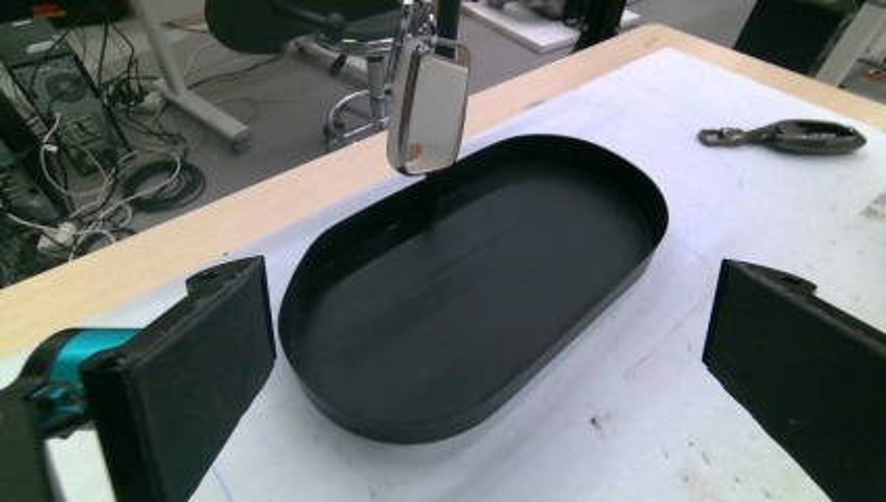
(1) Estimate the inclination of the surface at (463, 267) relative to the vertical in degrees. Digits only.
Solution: 89
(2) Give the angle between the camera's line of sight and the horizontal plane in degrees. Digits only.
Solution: 47
